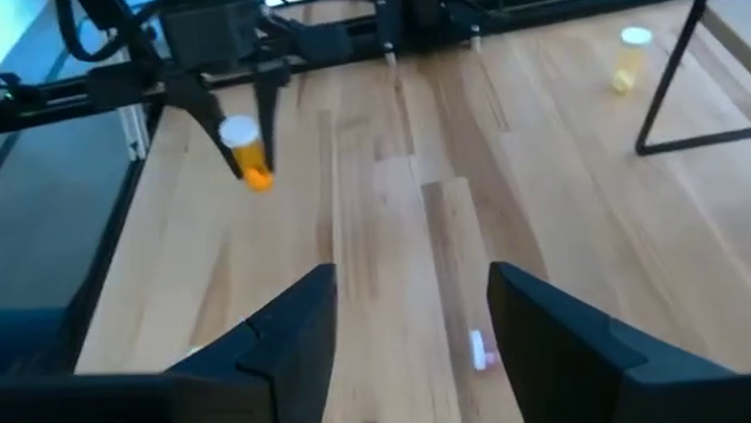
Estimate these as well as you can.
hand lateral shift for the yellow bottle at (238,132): 11.1 centimetres to the left
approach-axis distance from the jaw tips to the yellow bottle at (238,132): 22.5 centimetres
